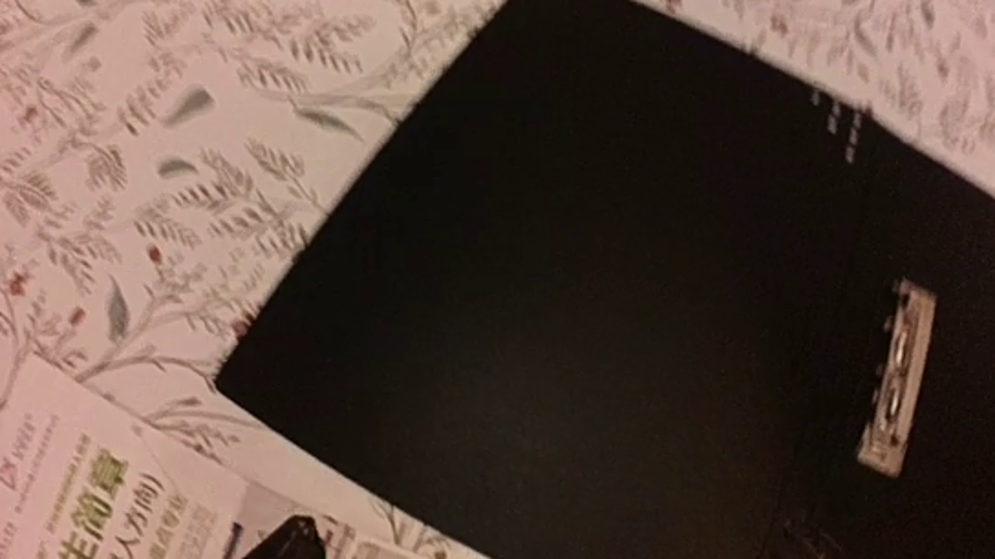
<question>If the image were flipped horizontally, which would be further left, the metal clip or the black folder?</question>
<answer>the metal clip</answer>
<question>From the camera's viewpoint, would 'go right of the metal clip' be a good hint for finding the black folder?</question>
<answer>no</answer>
